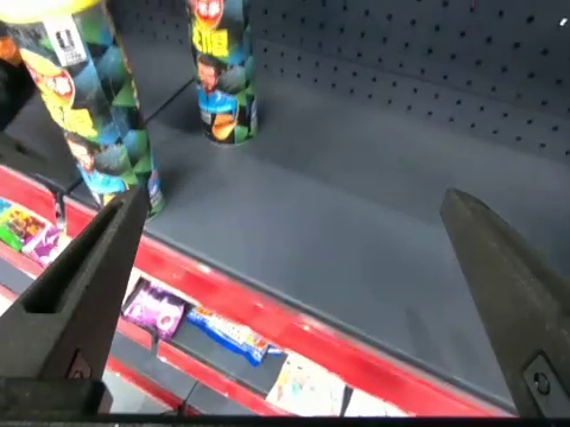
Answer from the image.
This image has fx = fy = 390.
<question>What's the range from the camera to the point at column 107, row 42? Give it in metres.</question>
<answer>0.241 m.</answer>
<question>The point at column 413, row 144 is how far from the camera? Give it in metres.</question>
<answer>0.461 m.</answer>
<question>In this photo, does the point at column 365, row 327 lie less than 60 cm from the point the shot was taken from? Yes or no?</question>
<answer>Yes.</answer>
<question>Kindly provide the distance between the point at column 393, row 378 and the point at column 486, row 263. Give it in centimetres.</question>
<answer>23.3 cm.</answer>
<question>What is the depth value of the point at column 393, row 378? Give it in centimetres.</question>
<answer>30.5 cm.</answer>
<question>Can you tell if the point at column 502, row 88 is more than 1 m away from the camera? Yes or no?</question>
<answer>No.</answer>
